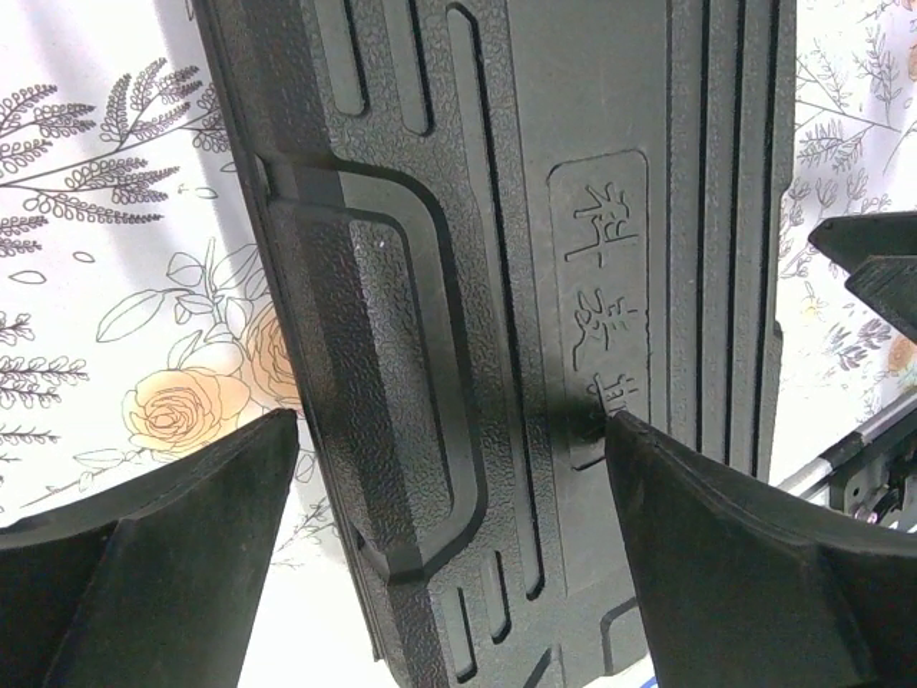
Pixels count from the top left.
Along where the gripper points, the separation between its tips and the black tool case at pixel [513, 199] is 1.8 centimetres.
To center on the black tool case at pixel [513, 199], the arm must translate right.
